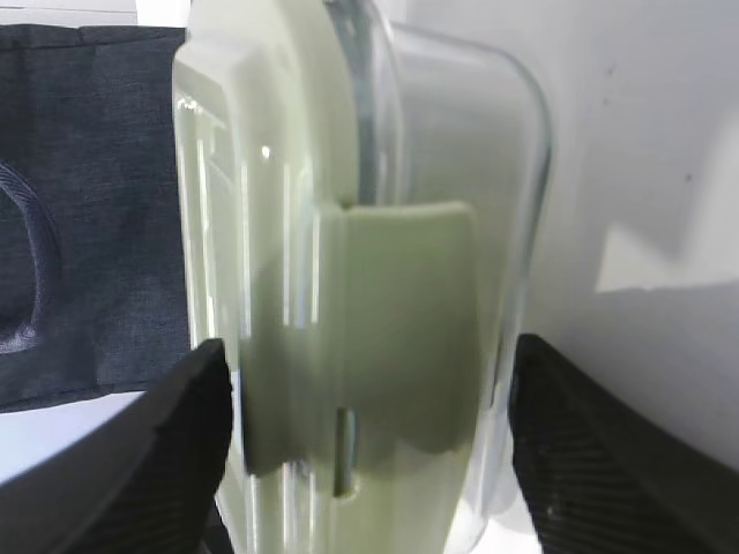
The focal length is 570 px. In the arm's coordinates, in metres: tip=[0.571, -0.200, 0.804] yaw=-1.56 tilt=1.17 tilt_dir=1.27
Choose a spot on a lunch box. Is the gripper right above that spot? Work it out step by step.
Lunch box: pixel (357, 300)
Going straight down, the gripper lands at: (366, 374)
Offset right in the image ≈ 0.031 m
Offset up in the image ≈ 0.024 m
Image right, in the arm's axes = (cos(yaw), sin(yaw)) = (cos(-1.56), sin(-1.56)) = (0.011, -1.000)
Image up, in the arm's axes = (-sin(yaw), cos(yaw)) = (1.000, 0.011)
Move = offset right * image right + offset up * image up = 0.031 * (0.011, -1.000) + 0.024 * (1.000, 0.011) = (0.024, -0.031) m
Goal = tip + move = (0.571, -0.200) + (0.024, -0.031) = (0.595, -0.231) m
Distance to move = sqrt(0.024^2 + (-0.031)^2) = 0.039 m
Lined up (within 0.02 m)? 0.039 >= 0.02, so no
